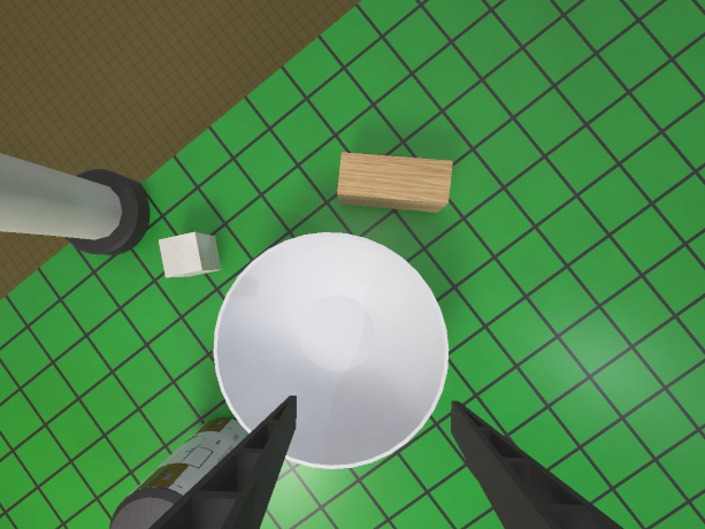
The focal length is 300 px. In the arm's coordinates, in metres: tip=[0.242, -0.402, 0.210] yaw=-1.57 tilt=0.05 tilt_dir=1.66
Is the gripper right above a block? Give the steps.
Block: pixel (395, 182)
Going straight down, the gripper lands at: (371, 334)
Gap right in the picture ≈ 0.018 m
Gap up in the picture ≈ 0.146 m
Picture right, in the arm's axes = (cos(yaw), sin(yaw)) = (cos(-1.57), sin(-1.57)) = (0.001, -1.000)
Picture up, in the arm's axes = (-sin(yaw), cos(yaw)) = (1.000, 0.001)
Move = gap right × picture right + gap up × picture up = 0.018 × (0.001, -1.000) + 0.146 × (1.000, 0.001) = (0.146, -0.018) m
New position = tip + move = (0.242, -0.402) + (0.146, -0.018) = (0.388, -0.420) m
Length of the move = √(0.146² + (-0.018)²) = 0.147 m
Lined up (within 0.02 m)? 0.147 ≥ 0.02, so no
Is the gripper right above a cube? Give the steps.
Cube: pixel (189, 254)
Going straight down, the gripper lands at: (371, 334)
Gap right in the picture ≈ -0.176 m
Gap up in the picture ≈ 0.077 m
Picture right, in the arm's axes = (cos(yaw), sin(yaw)) = (cos(-1.57), sin(-1.57)) = (0.001, -1.000)
Picture up, in the arm's axes = (-sin(yaw), cos(yaw)) = (1.000, 0.001)
Move = gap right × picture right + gap up × picture up = -0.176 × (0.001, -1.000) + 0.077 × (1.000, 0.001) = (0.077, 0.176) m
New position = tip + move = (0.242, -0.402) + (0.077, 0.176) = (0.319, -0.226) m
Length of the move = √(0.077² + 0.176²) = 0.192 m
Lined up (within 0.02 m)? 0.192 ≥ 0.02, so no
